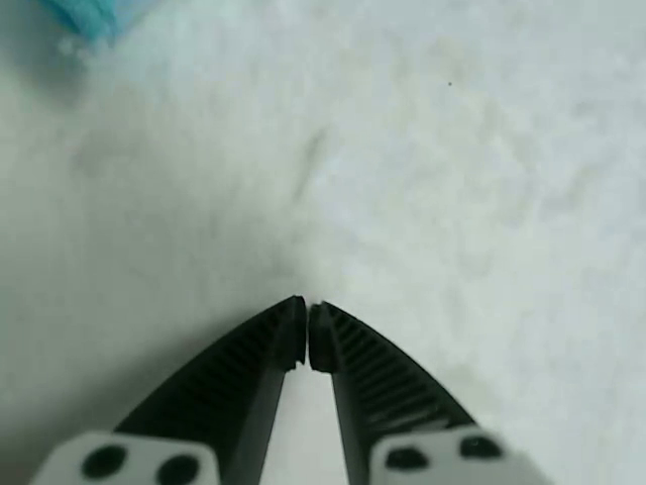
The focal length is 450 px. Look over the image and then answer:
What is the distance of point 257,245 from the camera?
155 millimetres

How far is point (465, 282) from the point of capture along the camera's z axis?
170mm

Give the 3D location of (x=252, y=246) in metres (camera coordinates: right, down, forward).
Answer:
(-0.028, 0.001, 0.154)

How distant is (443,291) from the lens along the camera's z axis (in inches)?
6.61

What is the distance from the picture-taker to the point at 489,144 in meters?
0.17

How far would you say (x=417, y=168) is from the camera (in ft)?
0.55

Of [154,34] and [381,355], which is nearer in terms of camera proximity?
[381,355]

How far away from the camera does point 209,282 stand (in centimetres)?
15.0

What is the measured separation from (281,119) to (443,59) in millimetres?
67

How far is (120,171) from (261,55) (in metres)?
0.06

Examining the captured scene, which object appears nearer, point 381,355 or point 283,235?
point 381,355

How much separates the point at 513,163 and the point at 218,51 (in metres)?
0.12

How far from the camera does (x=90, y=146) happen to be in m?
0.15

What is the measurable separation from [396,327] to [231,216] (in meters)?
0.07

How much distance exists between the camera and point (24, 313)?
14.0 centimetres

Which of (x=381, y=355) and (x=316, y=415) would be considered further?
(x=316, y=415)

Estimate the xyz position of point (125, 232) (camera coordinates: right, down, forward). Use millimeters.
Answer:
(-67, -3, 147)

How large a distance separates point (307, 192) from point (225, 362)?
0.238 feet

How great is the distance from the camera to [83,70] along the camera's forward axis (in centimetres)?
14.9

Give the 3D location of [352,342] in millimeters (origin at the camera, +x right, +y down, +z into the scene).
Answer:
(5, 25, 114)

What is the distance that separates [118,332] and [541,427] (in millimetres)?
153
